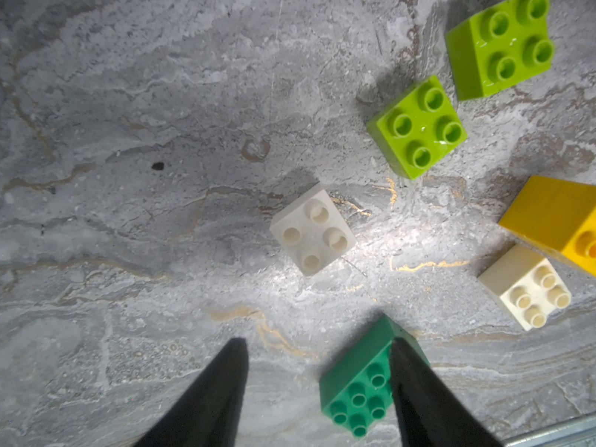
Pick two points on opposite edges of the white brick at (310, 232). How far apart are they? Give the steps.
True size ≈ 3.1 cm
Edges: (286, 251), (339, 212)
Size in the image = √((339 − 286)² + (251 − 212)²) = 66 px
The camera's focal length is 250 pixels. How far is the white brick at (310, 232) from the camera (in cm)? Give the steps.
Depth = focal length × true size / size in the image = 250 × 3.1 / 66 = 11.7 cm
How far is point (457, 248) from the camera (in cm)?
15.1
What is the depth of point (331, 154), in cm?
13.2
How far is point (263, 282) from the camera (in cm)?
14.8
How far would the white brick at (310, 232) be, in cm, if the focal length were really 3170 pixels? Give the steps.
Depth = focal length × true size / size in the image = 3170 × 3.1 / 66 = 148.9 cm
